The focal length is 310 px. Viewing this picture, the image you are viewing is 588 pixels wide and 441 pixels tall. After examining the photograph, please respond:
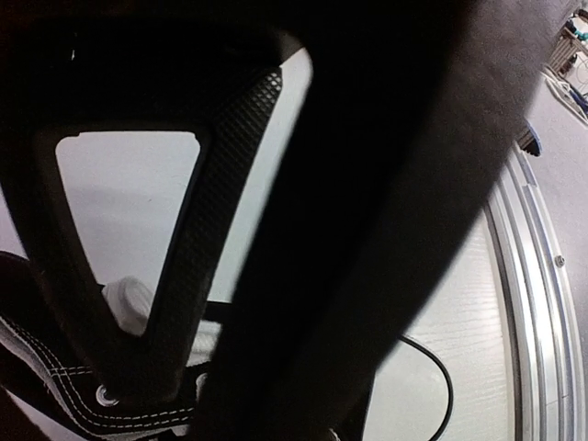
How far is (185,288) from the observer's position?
0.212 feet

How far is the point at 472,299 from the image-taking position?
191 mm

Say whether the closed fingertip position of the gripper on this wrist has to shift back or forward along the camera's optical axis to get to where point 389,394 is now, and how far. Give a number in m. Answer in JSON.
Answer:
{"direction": "forward", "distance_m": 0.018}

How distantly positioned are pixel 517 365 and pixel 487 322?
0.153 ft

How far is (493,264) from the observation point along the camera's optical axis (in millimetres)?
211

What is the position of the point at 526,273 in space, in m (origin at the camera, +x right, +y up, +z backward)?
(0.198, -0.048, -0.202)

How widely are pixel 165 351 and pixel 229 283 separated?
9.6cm

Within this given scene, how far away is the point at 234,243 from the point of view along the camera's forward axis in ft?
0.560

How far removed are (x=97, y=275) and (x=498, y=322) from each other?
0.265 m

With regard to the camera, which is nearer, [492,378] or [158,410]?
[158,410]

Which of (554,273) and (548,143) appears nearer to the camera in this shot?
(554,273)

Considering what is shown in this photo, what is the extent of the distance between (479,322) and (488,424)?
0.246 feet

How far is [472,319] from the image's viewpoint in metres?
0.183

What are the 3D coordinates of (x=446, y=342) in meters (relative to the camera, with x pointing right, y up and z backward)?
(0.102, -0.081, -0.170)

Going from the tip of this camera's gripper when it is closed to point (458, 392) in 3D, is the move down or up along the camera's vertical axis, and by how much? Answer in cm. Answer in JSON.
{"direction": "down", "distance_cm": 6.0}

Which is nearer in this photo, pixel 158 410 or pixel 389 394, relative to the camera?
pixel 158 410

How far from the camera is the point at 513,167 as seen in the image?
0.264 metres

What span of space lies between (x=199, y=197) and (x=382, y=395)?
0.358ft

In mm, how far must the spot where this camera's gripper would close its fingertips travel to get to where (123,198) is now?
135

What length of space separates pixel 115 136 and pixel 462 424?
296 mm

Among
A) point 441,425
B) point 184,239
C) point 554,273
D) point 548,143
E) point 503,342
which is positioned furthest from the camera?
point 548,143

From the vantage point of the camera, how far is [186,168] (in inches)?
7.35

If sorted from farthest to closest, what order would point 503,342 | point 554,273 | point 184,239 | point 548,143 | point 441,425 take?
1. point 548,143
2. point 554,273
3. point 503,342
4. point 441,425
5. point 184,239

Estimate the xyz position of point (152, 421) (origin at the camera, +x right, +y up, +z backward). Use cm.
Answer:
(-4.1, -6.3, -7.6)

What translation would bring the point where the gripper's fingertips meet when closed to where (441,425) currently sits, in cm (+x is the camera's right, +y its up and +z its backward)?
(7.0, -4.4, -1.4)

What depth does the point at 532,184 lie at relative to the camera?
25.9 cm

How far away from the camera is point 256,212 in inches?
7.22
